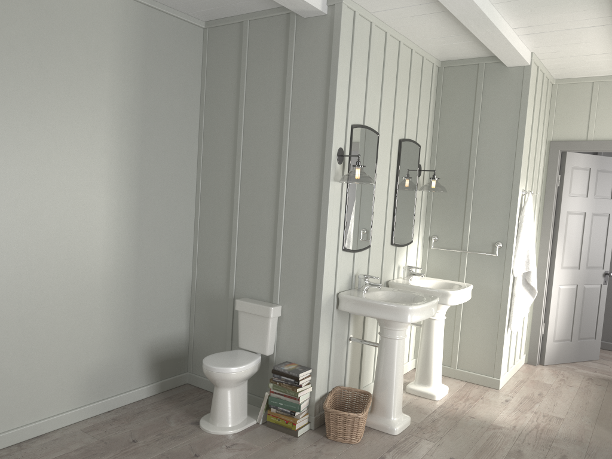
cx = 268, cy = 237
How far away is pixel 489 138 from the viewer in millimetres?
4450

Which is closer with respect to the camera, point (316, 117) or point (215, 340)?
point (316, 117)

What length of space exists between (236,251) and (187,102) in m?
1.16

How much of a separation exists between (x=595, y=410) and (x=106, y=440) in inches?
144

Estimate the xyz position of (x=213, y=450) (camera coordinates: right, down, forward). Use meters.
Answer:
(-0.33, 1.26, 3.13)

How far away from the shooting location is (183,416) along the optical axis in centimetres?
358

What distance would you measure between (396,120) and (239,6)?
1.43 meters

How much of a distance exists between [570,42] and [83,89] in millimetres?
3477

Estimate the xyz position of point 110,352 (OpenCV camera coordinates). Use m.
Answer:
(-1.07, 0.77, 3.56)

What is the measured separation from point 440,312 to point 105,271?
2.54 meters

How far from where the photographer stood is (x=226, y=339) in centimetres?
394

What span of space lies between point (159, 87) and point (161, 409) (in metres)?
2.24

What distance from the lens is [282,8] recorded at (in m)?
3.51

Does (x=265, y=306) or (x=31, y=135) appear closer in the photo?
(x=31, y=135)

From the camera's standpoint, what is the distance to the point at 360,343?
12.3 ft

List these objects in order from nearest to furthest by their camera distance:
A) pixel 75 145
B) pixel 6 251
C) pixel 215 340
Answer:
pixel 6 251 → pixel 75 145 → pixel 215 340

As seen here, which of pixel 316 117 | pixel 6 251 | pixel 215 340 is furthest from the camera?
pixel 215 340

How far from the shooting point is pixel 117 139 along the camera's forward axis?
3.44 meters

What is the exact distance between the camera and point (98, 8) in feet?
10.6

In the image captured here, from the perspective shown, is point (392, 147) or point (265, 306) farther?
point (392, 147)

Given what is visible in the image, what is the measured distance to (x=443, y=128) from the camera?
15.3 ft

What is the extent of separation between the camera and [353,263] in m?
3.73

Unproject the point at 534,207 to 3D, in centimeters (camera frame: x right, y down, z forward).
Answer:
(247, -29, 493)
